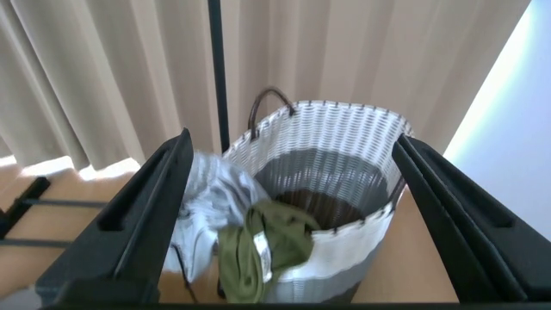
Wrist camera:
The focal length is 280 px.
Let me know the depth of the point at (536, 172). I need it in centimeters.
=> around 67.3 cm
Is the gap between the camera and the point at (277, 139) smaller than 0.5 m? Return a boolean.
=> false
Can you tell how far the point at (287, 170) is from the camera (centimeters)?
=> around 81.7 cm
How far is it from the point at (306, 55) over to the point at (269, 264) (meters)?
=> around 0.639 m
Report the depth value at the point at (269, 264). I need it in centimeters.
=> around 35.7 cm
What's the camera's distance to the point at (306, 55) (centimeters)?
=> around 81.6 cm
